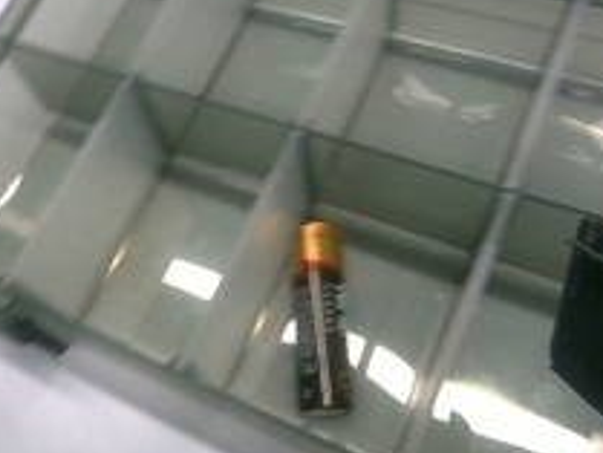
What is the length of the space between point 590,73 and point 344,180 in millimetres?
84

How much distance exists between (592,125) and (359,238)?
7.2cm

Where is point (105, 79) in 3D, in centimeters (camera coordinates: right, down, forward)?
(-5.3, -4.0, 16.5)

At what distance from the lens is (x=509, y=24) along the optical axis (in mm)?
207

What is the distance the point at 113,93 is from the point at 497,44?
0.383 ft

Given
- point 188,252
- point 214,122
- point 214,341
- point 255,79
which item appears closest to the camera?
point 214,341

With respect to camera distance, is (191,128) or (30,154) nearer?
(191,128)

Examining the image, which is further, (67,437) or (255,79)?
(255,79)

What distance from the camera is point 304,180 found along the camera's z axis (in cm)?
16.7

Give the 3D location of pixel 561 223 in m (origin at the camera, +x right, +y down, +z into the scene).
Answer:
(0.054, 0.000, 0.145)

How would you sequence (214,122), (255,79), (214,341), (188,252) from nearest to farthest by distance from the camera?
(214,341)
(214,122)
(188,252)
(255,79)

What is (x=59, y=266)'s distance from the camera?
157 millimetres

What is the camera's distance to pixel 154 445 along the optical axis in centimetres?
16.3

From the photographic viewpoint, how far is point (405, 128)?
0.643ft

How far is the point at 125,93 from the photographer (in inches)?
6.32

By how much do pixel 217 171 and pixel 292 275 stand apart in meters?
0.043

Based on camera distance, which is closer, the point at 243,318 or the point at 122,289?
the point at 243,318

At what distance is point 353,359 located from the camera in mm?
169

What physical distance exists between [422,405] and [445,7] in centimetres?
12.6

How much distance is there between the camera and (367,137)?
0.640 ft

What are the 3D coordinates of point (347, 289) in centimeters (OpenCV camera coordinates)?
(1.2, 1.8, 17.7)

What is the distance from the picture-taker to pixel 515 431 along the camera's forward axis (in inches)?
6.31
